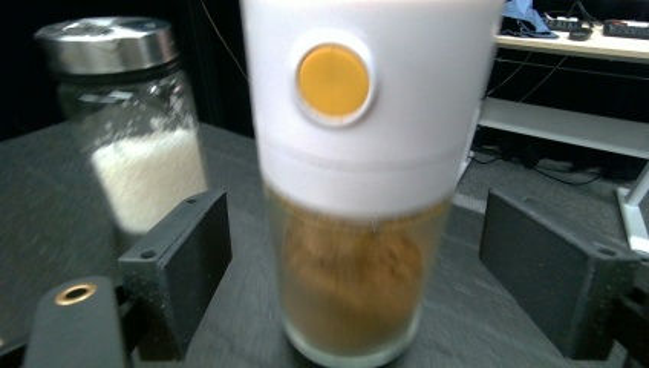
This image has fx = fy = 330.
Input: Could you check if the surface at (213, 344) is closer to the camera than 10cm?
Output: nope
